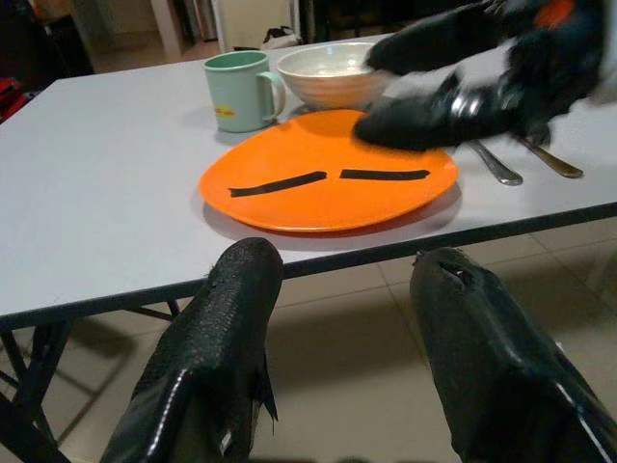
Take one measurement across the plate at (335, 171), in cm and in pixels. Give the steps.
True span ≈ 23.2 cm
Opposite edges: (198, 184), (453, 161)
Span in pixels = √((453 - 198)² + (184 - 161)²) = 256 px
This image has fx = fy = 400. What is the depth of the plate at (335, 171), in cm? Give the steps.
Depth = focal length × true span / span in pixels = 400 × 23.2 / 256 = 36.2 cm
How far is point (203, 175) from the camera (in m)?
0.380
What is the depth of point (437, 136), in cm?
19.8
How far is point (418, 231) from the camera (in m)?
0.313
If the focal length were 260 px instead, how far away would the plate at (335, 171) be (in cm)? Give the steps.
Depth = focal length × true span / span in pixels = 260 × 23.2 / 256 = 23.6 cm
